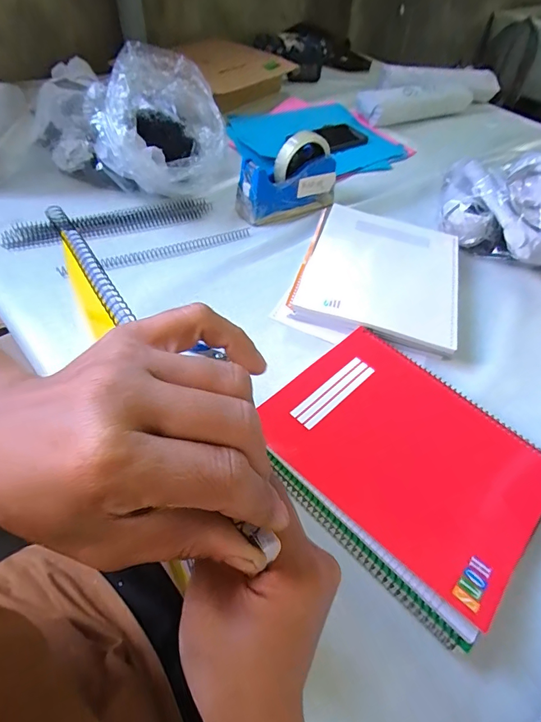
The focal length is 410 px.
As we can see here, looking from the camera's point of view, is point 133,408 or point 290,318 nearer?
point 133,408

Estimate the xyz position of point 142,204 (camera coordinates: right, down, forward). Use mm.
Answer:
(-199, -243, 640)

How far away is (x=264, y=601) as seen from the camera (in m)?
0.158

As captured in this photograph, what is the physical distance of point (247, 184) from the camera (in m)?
0.617

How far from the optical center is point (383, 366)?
0.456 metres

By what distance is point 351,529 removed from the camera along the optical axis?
1.126 ft

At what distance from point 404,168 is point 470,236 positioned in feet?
0.874

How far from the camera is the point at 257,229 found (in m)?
0.642

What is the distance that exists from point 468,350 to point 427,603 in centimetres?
30.9

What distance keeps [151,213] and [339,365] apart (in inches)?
15.36

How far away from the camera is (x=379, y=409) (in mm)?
423

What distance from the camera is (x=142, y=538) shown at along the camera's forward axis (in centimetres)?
14.2

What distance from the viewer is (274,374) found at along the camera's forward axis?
469 millimetres

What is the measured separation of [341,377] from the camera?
44.4cm

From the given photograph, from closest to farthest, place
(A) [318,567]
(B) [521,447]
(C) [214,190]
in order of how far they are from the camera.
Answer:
1. (A) [318,567]
2. (B) [521,447]
3. (C) [214,190]

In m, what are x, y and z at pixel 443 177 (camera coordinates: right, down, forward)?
(0.316, -0.337, 0.755)

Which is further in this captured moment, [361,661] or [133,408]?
[361,661]

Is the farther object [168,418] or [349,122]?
[349,122]

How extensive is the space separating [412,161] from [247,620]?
88.7 centimetres

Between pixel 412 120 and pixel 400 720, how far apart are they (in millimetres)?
1030

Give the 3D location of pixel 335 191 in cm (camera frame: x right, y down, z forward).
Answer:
(11.2, -29.1, 70.9)

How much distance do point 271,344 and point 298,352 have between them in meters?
0.035

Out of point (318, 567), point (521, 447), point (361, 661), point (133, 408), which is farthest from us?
point (521, 447)
